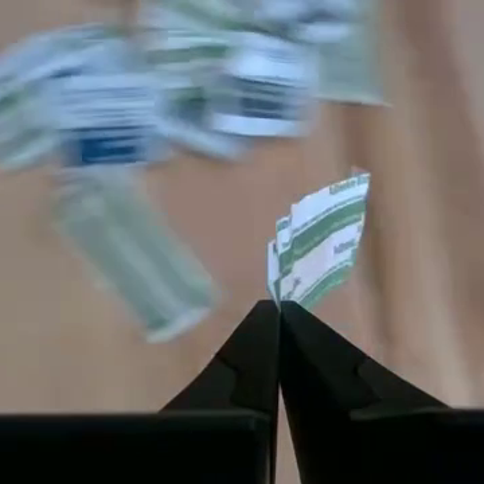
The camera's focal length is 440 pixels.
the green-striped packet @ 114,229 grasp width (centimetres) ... 4
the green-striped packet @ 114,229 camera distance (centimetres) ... 20
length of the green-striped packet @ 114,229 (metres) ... 0.09
